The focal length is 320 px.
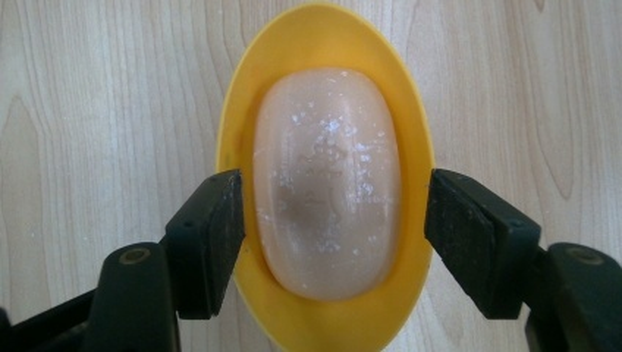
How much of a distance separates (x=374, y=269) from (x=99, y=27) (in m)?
0.190

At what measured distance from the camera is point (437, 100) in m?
0.165

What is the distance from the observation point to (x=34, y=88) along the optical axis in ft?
0.569

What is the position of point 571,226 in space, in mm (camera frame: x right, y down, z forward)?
(133, 26, 161)

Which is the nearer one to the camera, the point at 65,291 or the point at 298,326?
the point at 298,326

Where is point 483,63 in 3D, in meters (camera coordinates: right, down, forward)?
(0.090, -0.058, 0.165)

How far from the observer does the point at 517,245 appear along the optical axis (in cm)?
6.5

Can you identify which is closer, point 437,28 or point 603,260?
point 603,260

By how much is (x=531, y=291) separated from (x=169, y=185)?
0.523ft

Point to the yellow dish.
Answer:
(242, 110)

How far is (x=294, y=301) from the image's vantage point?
0.347 feet

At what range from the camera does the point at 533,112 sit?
16.3cm

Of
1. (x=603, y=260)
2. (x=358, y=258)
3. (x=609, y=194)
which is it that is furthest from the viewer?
(x=609, y=194)

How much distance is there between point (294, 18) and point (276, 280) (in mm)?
86

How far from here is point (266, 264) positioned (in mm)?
106

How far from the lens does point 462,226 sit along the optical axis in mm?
78

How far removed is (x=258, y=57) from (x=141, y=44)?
0.109m

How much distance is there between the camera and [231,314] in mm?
165
